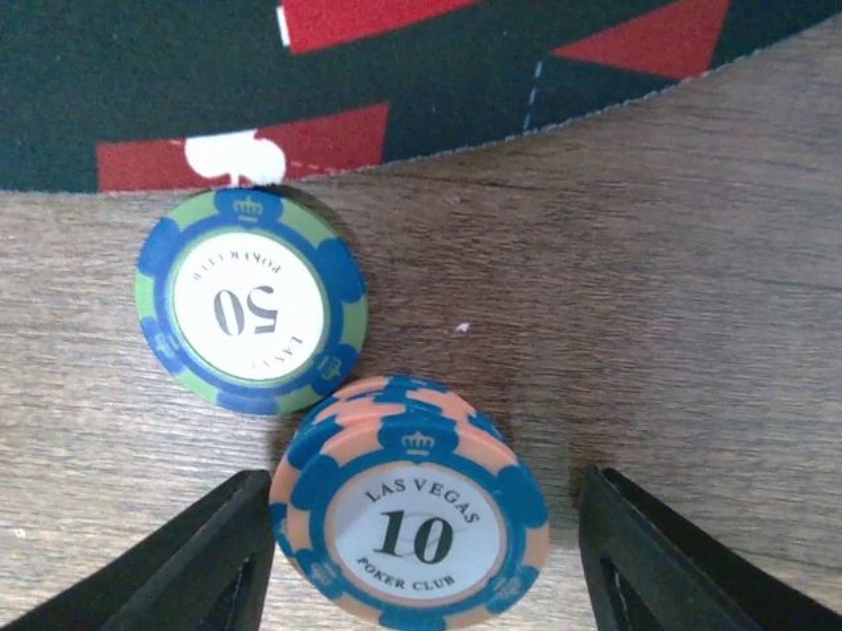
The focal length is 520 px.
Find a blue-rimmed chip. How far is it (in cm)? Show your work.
Location: (250, 288)
Edge pixels: (136, 301), (366, 301)
Span in pixels = 366 - 136 = 230 px
Physical span ≈ 4.0 cm
Distance from the camera = focal length * physical span / span in pixels = 520 * 4.0 / 230 = 9.0 cm
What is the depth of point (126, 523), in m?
0.11
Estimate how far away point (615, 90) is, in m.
0.07
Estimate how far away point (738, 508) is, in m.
0.10
